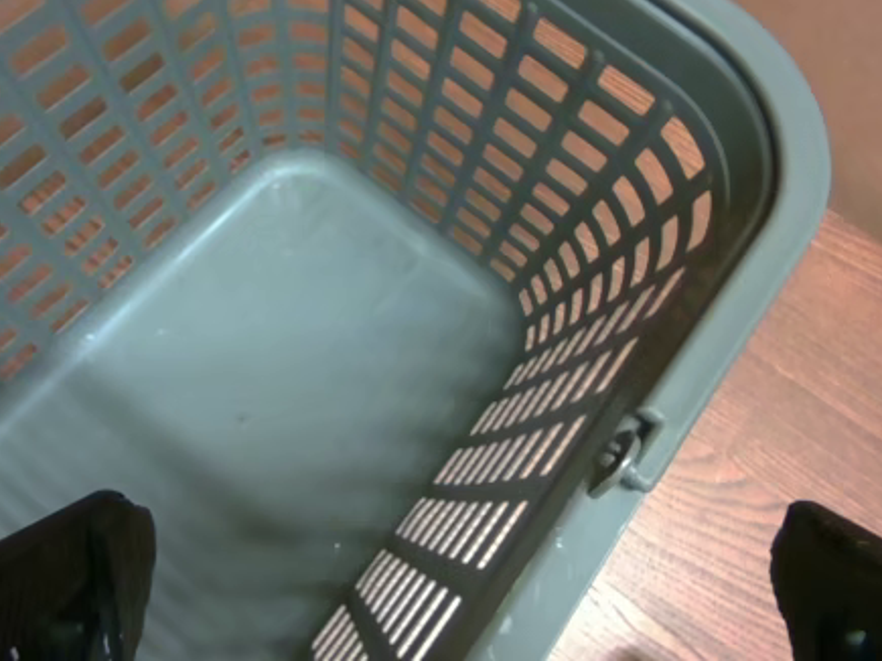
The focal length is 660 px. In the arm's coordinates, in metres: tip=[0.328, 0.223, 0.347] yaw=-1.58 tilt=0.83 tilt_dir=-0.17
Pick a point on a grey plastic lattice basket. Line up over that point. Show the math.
Grey plastic lattice basket: pixel (313, 217)
Spot straight below the gripper: (358, 543)
Offset right in the image ≈ -0.044 m
Offset up in the image ≈ 0.215 m
Image right, in the arm's axes = (cos(yaw), sin(yaw)) = (cos(-1.58), sin(-1.58)) = (-0.009, -1.000)
Image up, in the arm's axes = (-sin(yaw), cos(yaw)) = (1.000, -0.009)
Move = offset right × image right + offset up × image up = -0.044 × (-0.009, -1.000) + 0.215 × (1.000, -0.009) = (0.215, 0.042) m
Target = tip + move = (0.328, 0.223) + (0.215, 0.042) = (0.543, 0.265) m
Distance to move = √(0.215² + 0.042²) = 0.219 m
Lined up before the move (within 0.02 m)? 0.219 ≥ 0.02, so no
